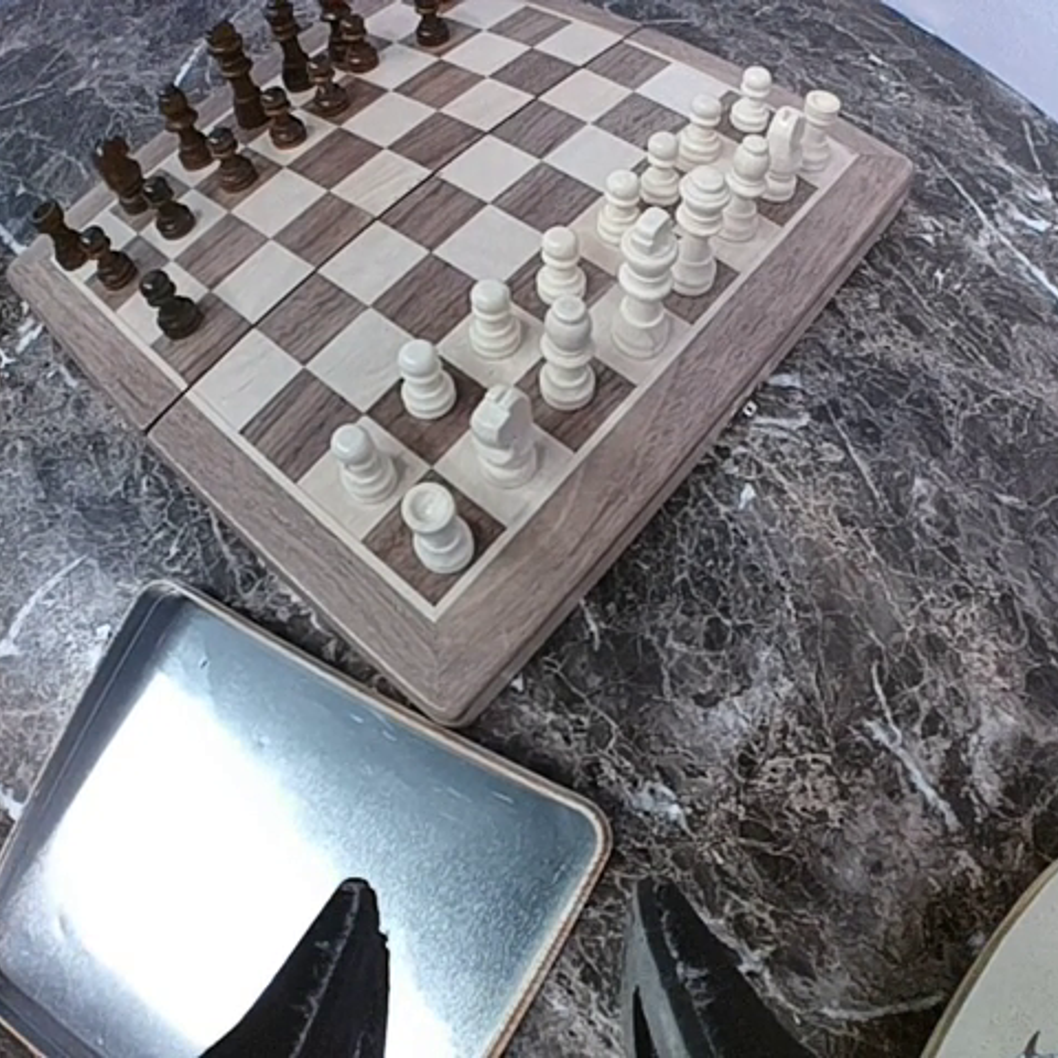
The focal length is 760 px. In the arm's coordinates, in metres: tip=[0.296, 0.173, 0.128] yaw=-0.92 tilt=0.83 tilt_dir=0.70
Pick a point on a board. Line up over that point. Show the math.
Board: at (699, 397)
Going straight down, the gripper lands at: (529, 867)
Error right in the picture ≈ 0.057 m
Error up in the picture ≈ 0.136 m
Picture right, in the arm's axes = (cos(yaw), sin(yaw)) = (cos(-0.92), sin(-0.92)) = (0.606, -0.796)
Picture up, in the arm's axes = (-sin(yaw), cos(yaw)) = (0.796, 0.606)
Move = error right · picture right + error up · picture up = 0.057 · (0.606, -0.796) + 0.136 · (0.796, 0.606) = (0.143, 0.037) m
New position = tip + move = (0.296, 0.173) + (0.143, 0.037) = (0.439, 0.210) m
Length of the move = √(0.143² + 0.037²) = 0.148 m
Lined up before the move (within 0.02 m)? 0.148 ≥ 0.02, so no
